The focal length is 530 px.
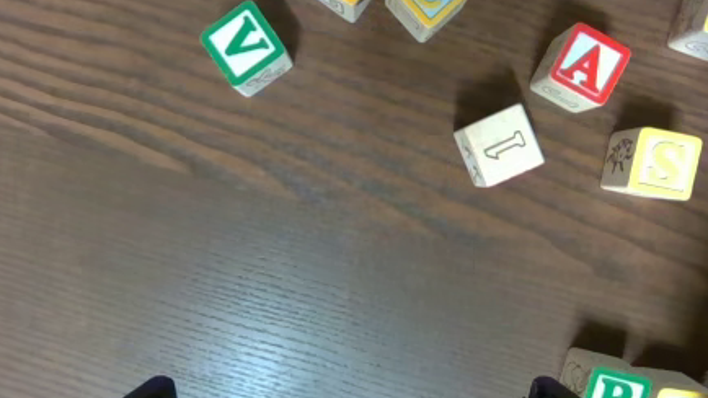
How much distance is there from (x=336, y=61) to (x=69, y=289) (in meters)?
0.189

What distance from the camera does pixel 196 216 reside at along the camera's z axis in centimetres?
28.1

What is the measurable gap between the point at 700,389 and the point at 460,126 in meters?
0.176

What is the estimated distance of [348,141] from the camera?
27.8 centimetres

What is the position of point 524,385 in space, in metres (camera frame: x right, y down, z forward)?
(0.092, 0.101, 0.283)

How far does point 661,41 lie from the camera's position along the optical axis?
275 millimetres

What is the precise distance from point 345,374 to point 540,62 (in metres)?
0.192

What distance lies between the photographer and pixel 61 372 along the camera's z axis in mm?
285

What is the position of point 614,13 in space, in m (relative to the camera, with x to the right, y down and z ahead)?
(0.133, -0.094, 0.274)

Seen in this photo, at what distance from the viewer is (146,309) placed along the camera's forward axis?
0.929ft

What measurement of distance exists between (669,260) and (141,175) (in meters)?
0.283

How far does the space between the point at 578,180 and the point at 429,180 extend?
3.05 inches

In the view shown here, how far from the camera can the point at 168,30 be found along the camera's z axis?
277 millimetres

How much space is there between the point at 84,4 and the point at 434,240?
0.221m

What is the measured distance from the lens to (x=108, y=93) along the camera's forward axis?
27.9 centimetres

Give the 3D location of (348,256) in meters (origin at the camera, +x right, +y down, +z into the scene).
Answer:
(-0.003, 0.031, 0.281)

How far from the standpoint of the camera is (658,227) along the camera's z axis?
279mm

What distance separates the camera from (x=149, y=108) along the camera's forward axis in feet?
0.914
